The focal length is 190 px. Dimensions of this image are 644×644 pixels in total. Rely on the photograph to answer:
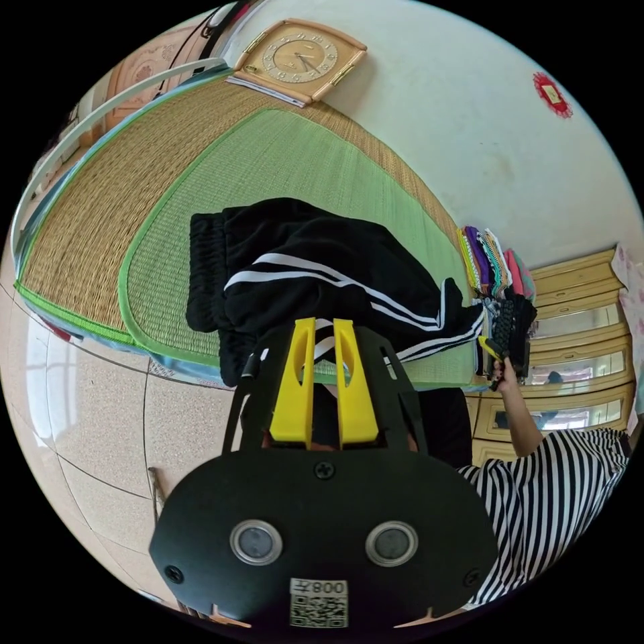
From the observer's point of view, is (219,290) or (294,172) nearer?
(219,290)

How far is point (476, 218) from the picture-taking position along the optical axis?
28.76 inches

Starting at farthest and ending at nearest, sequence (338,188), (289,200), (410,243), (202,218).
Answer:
(410,243), (338,188), (289,200), (202,218)

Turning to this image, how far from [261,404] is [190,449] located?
73.4 centimetres

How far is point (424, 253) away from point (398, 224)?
5.09 inches

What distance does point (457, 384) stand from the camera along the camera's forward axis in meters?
0.51

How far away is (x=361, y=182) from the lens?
0.38m

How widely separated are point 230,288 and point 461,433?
62.9cm

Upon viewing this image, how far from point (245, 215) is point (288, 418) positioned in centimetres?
21.3

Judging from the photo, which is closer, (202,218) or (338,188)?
(202,218)

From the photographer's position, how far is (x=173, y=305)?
160 millimetres

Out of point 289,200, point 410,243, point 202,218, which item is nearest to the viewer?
point 202,218

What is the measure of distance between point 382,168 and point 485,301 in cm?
71.0

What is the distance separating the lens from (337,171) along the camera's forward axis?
1.101 feet

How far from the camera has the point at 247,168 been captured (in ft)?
0.74

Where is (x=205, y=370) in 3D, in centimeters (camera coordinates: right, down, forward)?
(-13.6, 4.8, 18.3)

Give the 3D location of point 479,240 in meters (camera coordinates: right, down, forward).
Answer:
(0.802, -0.458, 0.729)

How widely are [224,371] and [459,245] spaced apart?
1121 mm

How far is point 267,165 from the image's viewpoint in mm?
246

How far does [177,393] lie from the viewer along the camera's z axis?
0.50 meters

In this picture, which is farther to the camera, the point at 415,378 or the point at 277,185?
the point at 415,378

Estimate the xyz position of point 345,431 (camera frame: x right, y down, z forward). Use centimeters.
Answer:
(0.7, 3.8, 6.3)

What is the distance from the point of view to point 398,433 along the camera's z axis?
0.06m
